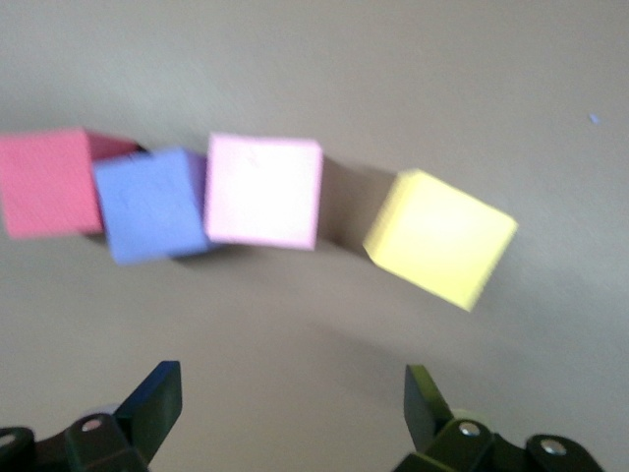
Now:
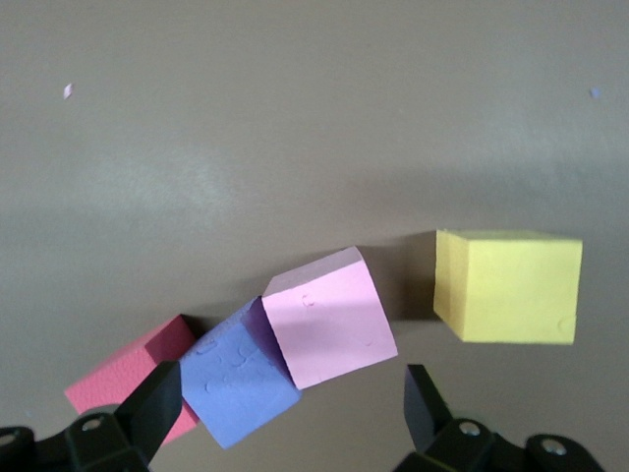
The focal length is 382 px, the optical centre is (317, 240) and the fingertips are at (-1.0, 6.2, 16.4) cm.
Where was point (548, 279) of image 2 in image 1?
[472, 240]
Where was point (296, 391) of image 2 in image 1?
[203, 236]
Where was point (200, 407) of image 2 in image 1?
[110, 207]
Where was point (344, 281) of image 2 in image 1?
[293, 158]
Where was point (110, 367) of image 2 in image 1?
[43, 136]
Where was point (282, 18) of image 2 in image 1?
out of view
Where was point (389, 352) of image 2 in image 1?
[305, 240]
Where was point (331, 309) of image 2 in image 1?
[271, 177]
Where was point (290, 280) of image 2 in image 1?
[247, 139]
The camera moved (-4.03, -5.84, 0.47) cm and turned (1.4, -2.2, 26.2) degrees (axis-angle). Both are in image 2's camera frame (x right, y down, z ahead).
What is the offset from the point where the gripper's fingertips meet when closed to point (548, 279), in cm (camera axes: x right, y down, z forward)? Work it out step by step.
In image 1: (472, 240)
Lens distortion: small
With the camera's turn undone = (472, 240) rotated by (-1.4, 2.2, -26.2) degrees = (474, 176)
Disparity in y = 176 - 279 = -103 px
Pixels from centre = 176 - 240 = -64 px
Depth = (focal length * move down - pixels from centre * move ahead) / disparity = (382 * (-5.84) - (-64) * 0.47) / (-103) = (-2230.88 - (-30.08)) / (-103) = -2200.8 / (-103) = 21.4 cm
Right of the camera ~ 13.1 cm
Down from the camera ~ 2.2 cm
Offset = (right, down, depth) - fingertips = (13.1, 2.2, 21.4) - (-1.0, 6.2, 16.4) = (14.1, -4.0, 5.0) cm
Is that point where the fingertips would close? no
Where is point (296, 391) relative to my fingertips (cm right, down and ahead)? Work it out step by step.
In image 1: (203, 236)
Lens distortion: small
With the camera's turn undone = (203, 236) rotated by (-1.4, 2.2, -26.2) degrees = (230, 292)
Disparity in y = 292 - 391 = -99 px
Pixels from centre = 292 - 240 = 52 px
Depth = (focal length * move down - pixels from centre * move ahead) / disparity = (382 * (-5.84) - 52 * 0.47) / (-99) = (-2230.88 - 24.44) / (-99) = -2255.32 / (-99) = 22.8 cm
Right of the camera = (x - centre x) * depth / focal length = (296 - 317) * 22.8 / 382 = -1.3 cm
Down from the camera = (y - centre y) * depth / focal length = (391 - 240) * 22.8 / 382 = 9.0 cm
Offset = (right, down, depth) - fingertips = (-1.3, 9.0, 22.8) - (-1.0, 6.2, 16.4) = (-0.3, 2.8, 6.4) cm
Is that point where the fingertips would close? no
